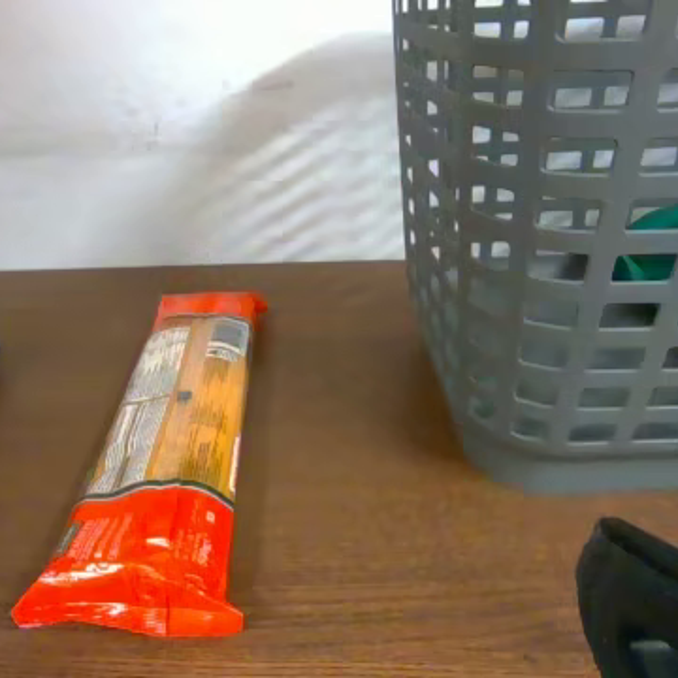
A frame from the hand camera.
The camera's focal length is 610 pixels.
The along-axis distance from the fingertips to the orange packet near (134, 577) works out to 11.9 cm.
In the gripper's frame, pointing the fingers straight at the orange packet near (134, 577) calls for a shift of 6.3 cm to the left and 13.3 cm down.
